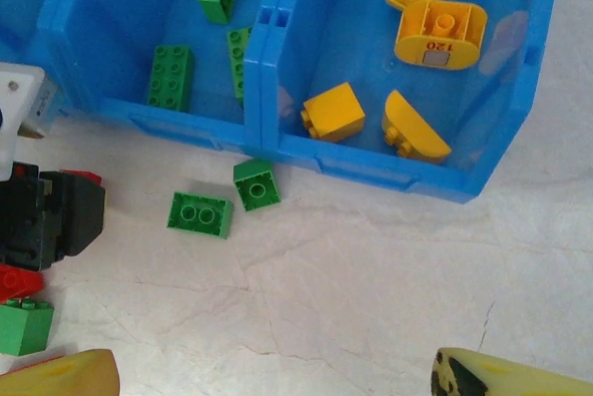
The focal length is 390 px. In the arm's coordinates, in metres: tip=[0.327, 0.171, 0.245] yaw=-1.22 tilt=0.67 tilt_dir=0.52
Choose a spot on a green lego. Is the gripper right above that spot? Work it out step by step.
Green lego: pixel (19, 332)
Spot straight below the gripper: (311, 319)
Gap right in the image ≈ -0.244 m
Gap up in the image ≈ -0.009 m
Image right, in the arm's axes = (cos(yaw), sin(yaw)) = (cos(-1.22), sin(-1.22)) = (0.344, -0.939)
Image up, in the arm's axes = (-sin(yaw), cos(yaw)) = (0.939, 0.344)
Move = gap right × image right + gap up × image up = -0.244 × (0.344, -0.939) + (-0.009) × (0.939, 0.344) = (-0.092, 0.226) m
New position = tip + move = (0.327, 0.171) + (-0.092, 0.226) = (0.235, 0.397) m
Distance to move = √((-0.092)² + 0.226²) = 0.244 m
Lined up (within 0.02 m)? 0.244 ≥ 0.02, so no
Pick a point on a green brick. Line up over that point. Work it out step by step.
Green brick: pixel (173, 64)
Spot straight below the gripper: (311, 319)
Gap right in the image ≈ -0.113 m
Gap up in the image ≈ 0.221 m
Image right, in the arm's axes = (cos(yaw), sin(yaw)) = (cos(-1.22), sin(-1.22)) = (0.344, -0.939)
Image up, in the arm's axes = (-sin(yaw), cos(yaw)) = (0.939, 0.344)
Move = gap right × image right + gap up × image up = -0.113 × (0.344, -0.939) + 0.221 × (0.939, 0.344) = (0.169, 0.182) m
New position = tip + move = (0.327, 0.171) + (0.169, 0.182) = (0.496, 0.353) m
Distance to move = √(0.169² + 0.182²) = 0.248 m
Lined up to begin with (within 0.02 m)? 0.248 ≥ 0.02, so no
